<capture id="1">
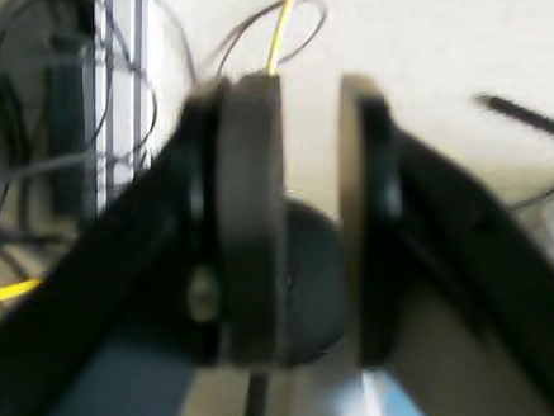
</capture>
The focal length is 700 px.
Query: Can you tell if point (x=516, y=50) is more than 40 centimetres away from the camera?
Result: yes
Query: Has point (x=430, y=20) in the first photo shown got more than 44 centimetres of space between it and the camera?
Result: yes
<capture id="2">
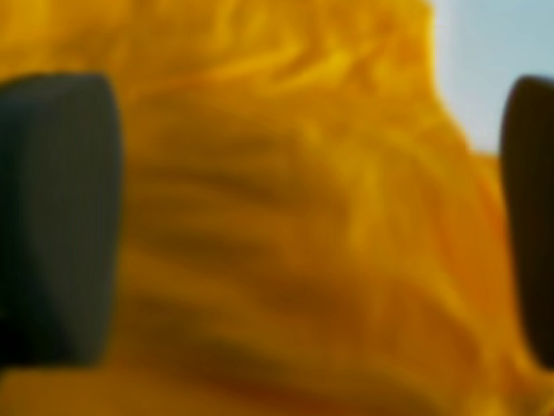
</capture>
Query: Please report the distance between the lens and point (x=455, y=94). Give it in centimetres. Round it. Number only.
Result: 21
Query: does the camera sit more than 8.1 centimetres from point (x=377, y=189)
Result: yes
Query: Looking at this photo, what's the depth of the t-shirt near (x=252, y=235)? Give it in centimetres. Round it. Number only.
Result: 19
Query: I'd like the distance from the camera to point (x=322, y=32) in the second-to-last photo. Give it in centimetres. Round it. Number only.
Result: 76
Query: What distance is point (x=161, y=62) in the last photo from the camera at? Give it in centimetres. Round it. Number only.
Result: 20
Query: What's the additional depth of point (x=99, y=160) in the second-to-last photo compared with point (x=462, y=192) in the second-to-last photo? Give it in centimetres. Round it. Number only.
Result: 68
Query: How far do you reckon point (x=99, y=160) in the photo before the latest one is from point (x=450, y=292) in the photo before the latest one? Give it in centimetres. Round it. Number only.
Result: 73
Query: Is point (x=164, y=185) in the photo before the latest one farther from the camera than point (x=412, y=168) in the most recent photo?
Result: no
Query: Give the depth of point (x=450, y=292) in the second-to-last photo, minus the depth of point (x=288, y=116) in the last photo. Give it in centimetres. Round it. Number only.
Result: -12
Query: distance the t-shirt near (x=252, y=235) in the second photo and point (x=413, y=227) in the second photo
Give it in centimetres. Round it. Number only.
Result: 4
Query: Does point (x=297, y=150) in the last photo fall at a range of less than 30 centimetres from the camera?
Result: yes
